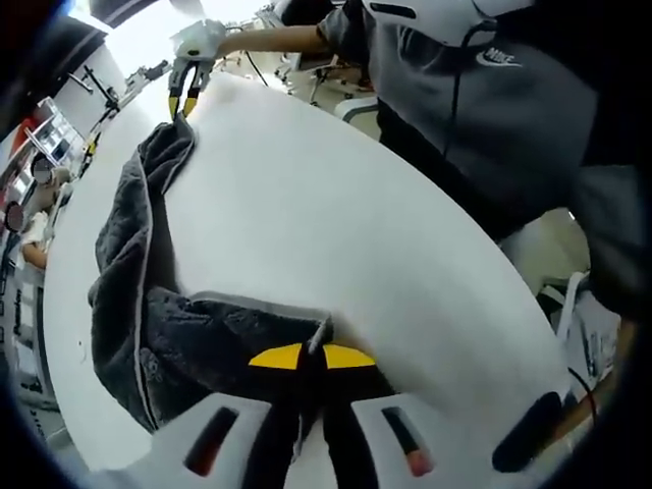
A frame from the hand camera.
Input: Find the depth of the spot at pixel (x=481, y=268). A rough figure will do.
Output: I'd estimate 15 centimeters.
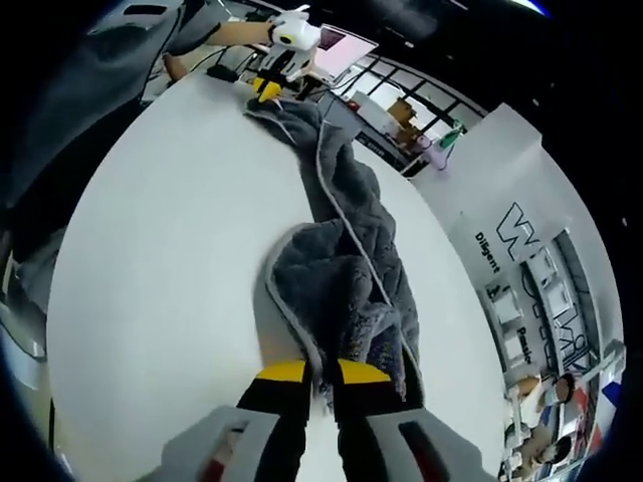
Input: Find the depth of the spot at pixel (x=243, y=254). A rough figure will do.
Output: I'd estimate 17 centimeters.
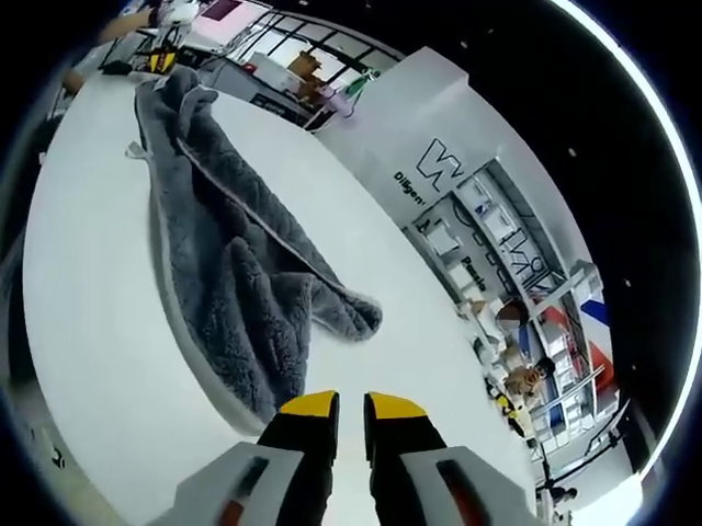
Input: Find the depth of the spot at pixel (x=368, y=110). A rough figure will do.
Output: I'd estimate 226 centimeters.
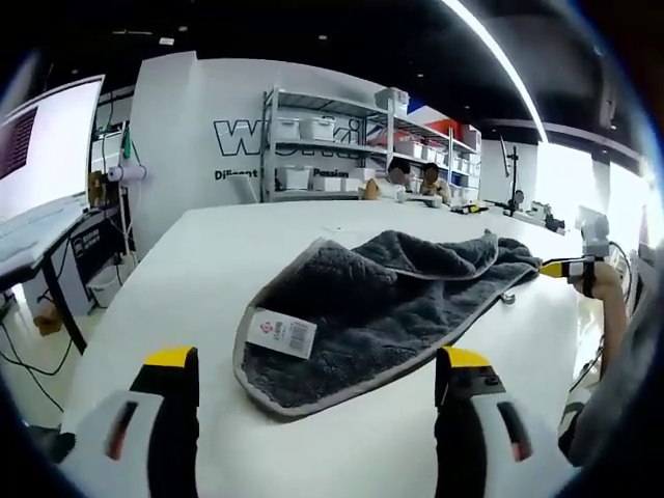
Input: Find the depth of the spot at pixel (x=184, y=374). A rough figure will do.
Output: I'd estimate 7 centimeters.
